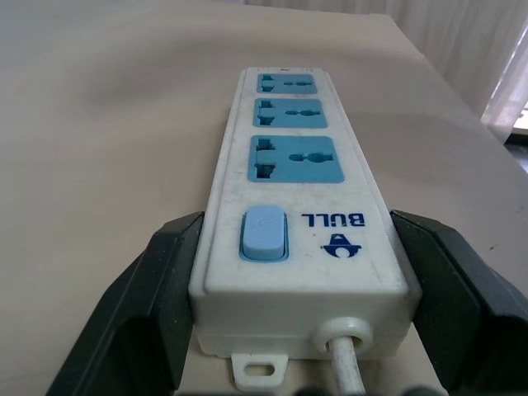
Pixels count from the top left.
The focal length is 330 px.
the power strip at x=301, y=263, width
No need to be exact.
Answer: approx. 60mm
